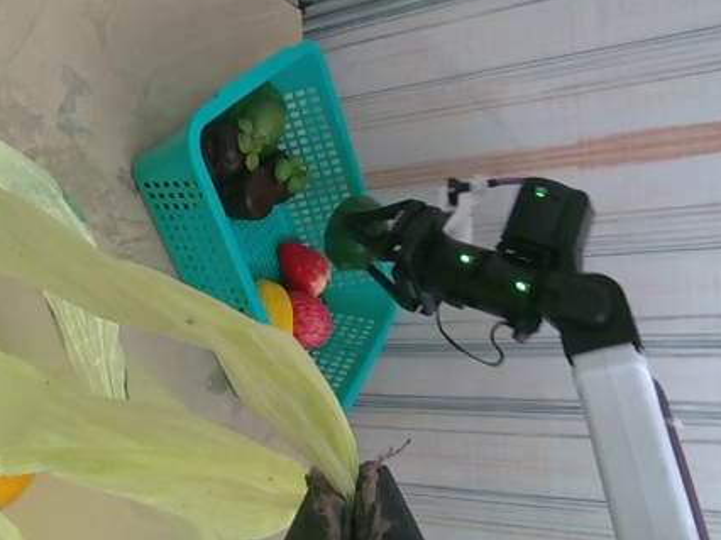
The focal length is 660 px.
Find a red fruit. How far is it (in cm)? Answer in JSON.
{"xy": [307, 271], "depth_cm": 76.7}
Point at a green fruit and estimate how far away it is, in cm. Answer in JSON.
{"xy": [344, 253], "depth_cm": 66.2}
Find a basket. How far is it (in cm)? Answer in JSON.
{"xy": [220, 254], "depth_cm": 58.1}
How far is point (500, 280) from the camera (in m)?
0.575
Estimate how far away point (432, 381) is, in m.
0.856
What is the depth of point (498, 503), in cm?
81.7
